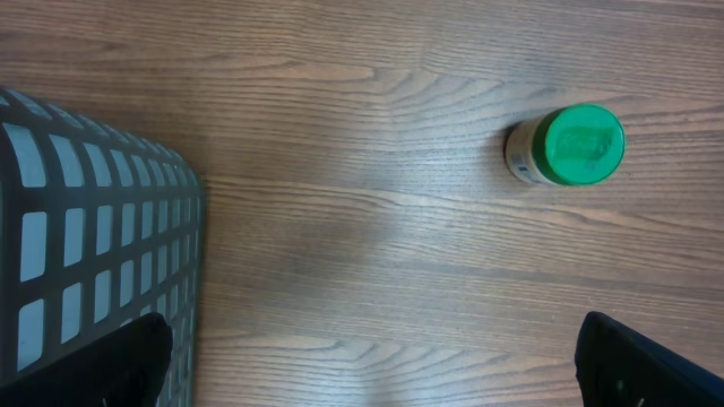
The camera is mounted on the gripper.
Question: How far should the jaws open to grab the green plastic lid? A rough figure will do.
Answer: About 70 mm.

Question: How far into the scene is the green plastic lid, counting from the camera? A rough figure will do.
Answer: About 293 mm from the camera.

